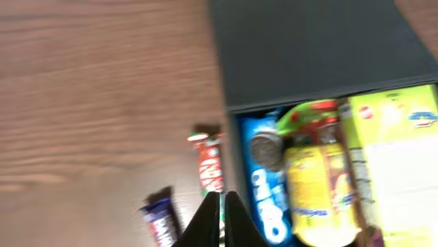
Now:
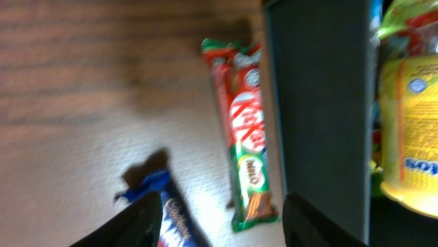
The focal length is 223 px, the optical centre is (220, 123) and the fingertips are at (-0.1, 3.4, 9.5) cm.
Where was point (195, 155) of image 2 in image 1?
[186, 193]
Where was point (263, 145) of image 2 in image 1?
[221, 189]
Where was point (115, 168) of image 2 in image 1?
[142, 194]
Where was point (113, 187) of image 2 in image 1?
[139, 205]
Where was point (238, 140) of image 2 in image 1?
[204, 186]
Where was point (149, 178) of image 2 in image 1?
[158, 202]
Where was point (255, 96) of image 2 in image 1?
[216, 161]
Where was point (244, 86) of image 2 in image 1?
[209, 155]
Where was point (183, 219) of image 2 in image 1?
[174, 229]
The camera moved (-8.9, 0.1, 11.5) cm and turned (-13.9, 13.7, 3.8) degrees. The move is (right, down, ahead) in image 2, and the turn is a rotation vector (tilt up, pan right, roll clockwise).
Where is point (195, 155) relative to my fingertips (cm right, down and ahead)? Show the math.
Same point in image 1: (186, 193)
Lens distortion: small
With the camera's turn undone = (186, 193) rotated by (13.9, -13.7, -3.8) degrees = (134, 143)
Shift in x = 134 - 195 = -61 px
Pixels from centre = 134 - 220 = -86 px
Depth = (focal length * move right - pixels from centre * move ahead) / shift = (223 * (-8.9) - (-86) * 11.5) / (-61) = (-1984.7 - (-989)) / (-61) = -995.7 / (-61) = 16.3 cm
Right of the camera = (x - centre x) * depth / focal length = (195 - 220) * 16.3 / 223 = -1.8 cm
Down from the camera = (y - centre y) * depth / focal length = (155 - 123) * 16.3 / 223 = 2.3 cm
Offset = (right, down, depth) - fingertips = (-1.8, 2.3, 16.3) - (-0.1, 3.4, 9.5) = (-1.7, -1.1, 6.8) cm
Would the fingertips close on that exact spot? no
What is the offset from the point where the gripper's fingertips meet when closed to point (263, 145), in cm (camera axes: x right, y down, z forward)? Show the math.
Same point in image 1: (221, 189)
Lens distortion: small
With the camera's turn undone = (221, 189) rotated by (13.9, -13.7, -3.8) degrees = (170, 135)
Shift in x = 170 - 263 = -93 px
Pixels from centre = 170 - 220 = -50 px
Depth = (focal length * move right - pixels from centre * move ahead) / shift = (223 * (-8.9) - (-50) * 11.5) / (-93) = (-1984.7 - (-575)) / (-93) = -1409.7 / (-93) = 15.2 cm
Right of the camera = (x - centre x) * depth / focal length = (263 - 220) * 15.2 / 223 = 2.9 cm
Down from the camera = (y - centre y) * depth / focal length = (145 - 123) * 15.2 / 223 = 1.5 cm
Offset = (right, down, depth) - fingertips = (2.9, 1.5, 15.2) - (-0.1, 3.4, 9.5) = (3.0, -1.9, 5.7) cm
Would the fingertips close on that exact spot? no
